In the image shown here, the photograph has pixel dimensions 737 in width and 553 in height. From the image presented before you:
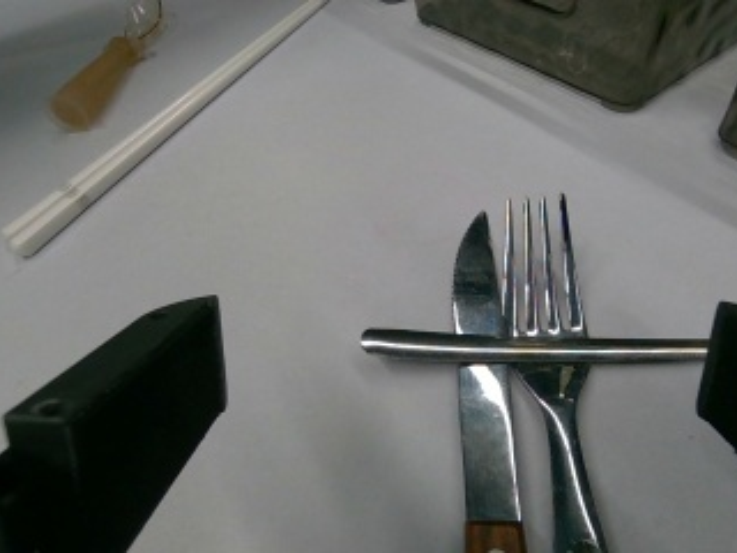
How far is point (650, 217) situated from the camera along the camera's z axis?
166mm

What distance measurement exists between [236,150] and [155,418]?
0.609ft

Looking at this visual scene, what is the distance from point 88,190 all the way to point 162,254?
0.197ft

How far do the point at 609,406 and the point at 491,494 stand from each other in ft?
0.13

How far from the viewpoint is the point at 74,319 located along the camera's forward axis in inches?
7.36

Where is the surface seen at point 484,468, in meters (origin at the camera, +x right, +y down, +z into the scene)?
(0.029, 0.048, 0.122)

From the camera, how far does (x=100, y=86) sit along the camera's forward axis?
286 mm

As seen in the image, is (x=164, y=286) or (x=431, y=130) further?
(x=431, y=130)

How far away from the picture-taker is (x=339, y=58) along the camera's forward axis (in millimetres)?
276

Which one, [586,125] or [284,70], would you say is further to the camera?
[284,70]

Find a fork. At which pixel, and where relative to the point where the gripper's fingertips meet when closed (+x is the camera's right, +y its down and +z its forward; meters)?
(537, 277), offset (0.036, -0.006, 0.046)

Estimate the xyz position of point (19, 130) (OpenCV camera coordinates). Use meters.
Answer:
(-0.189, -0.080, 0.288)

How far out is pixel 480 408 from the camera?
132 millimetres

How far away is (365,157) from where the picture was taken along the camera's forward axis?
0.21 meters

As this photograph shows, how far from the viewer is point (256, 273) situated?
0.603 ft

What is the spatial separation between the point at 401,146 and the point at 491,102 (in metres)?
0.05

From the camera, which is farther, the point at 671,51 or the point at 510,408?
the point at 671,51

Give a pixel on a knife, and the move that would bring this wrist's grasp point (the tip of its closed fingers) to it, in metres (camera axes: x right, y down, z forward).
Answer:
(482,404), offset (0.013, 0.028, 0.021)

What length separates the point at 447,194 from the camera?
0.627 ft
